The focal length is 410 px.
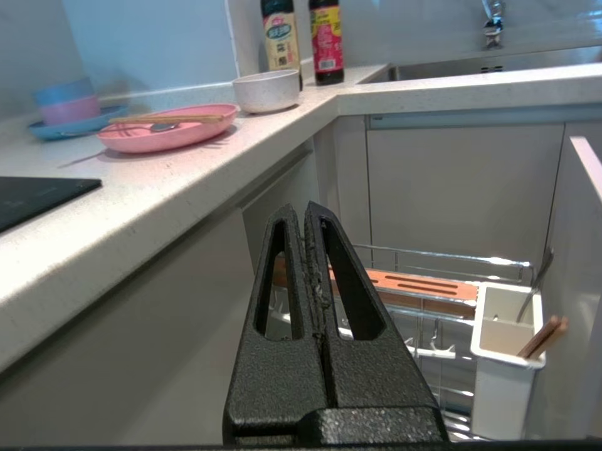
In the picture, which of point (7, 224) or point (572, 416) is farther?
point (572, 416)

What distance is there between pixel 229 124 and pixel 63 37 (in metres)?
0.586

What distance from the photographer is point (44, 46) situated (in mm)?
820

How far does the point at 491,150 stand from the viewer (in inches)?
28.81

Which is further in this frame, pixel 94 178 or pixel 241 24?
pixel 241 24

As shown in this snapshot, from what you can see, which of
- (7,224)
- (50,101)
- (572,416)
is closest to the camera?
(7,224)

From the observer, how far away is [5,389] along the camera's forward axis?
24.9cm

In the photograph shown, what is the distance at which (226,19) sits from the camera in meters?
0.736

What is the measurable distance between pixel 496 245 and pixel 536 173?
15.3cm

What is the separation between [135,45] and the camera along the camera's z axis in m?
0.826

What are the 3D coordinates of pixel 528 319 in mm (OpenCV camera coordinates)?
(308, 128, 580)

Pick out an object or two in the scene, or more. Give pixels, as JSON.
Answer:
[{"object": "thin metal handle", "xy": [535, 285]}]

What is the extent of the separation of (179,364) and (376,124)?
1.836 feet

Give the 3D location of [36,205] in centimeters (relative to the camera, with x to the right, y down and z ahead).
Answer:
(-23.7, -1.8, 34.7)

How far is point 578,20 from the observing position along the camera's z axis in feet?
3.559

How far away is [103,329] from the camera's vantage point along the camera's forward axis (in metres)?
0.324

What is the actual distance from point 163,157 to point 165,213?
0.483 ft

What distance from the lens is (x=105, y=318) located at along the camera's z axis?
32.4 centimetres
